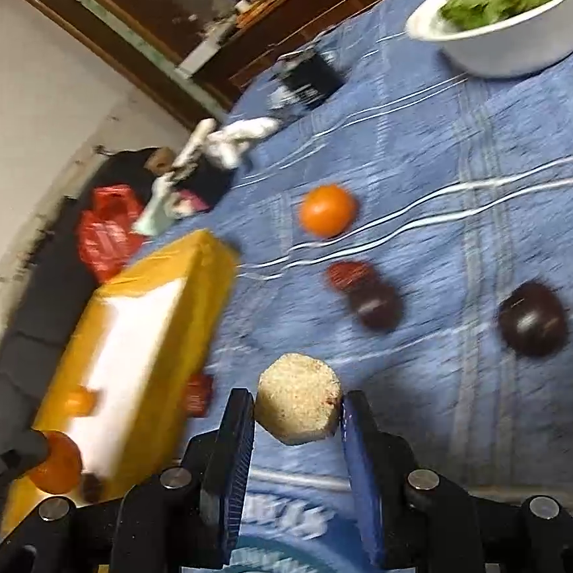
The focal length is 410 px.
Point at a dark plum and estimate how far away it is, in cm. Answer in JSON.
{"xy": [376, 303], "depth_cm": 18.4}
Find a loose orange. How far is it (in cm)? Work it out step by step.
Pixel: (328, 210)
Opposite edges: (315, 236), (341, 186)
Size in the image = sqrt((341 - 315)**2 + (236 - 186)**2) = 56 px
Physical size ~ 3.7 cm
Distance from the camera = focal length * physical size / size in the image = 410 * 3.7 / 56 = 27.1 cm
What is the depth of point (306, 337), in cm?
22.5
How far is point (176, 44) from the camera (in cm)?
129.3
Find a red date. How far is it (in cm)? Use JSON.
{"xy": [346, 274], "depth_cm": 21.2}
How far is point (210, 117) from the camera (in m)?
1.699
